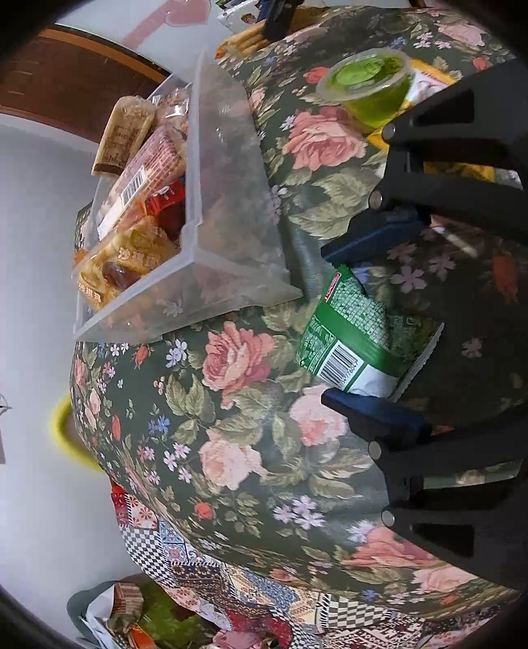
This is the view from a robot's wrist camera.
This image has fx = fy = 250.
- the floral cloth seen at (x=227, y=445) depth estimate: 5.8 inches
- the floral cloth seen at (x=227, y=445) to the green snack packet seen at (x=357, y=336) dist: 4.2 inches
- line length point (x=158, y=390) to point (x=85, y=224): 19.0 inches
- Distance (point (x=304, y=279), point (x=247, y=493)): 5.3 inches
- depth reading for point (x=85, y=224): 16.9 inches
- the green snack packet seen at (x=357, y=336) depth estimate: 3.8 inches
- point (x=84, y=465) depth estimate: 32.6 inches
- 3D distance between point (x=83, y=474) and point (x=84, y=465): 2.0 inches
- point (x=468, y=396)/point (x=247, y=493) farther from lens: point (x=247, y=493)
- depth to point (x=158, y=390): 7.5 inches
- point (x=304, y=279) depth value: 5.3 inches
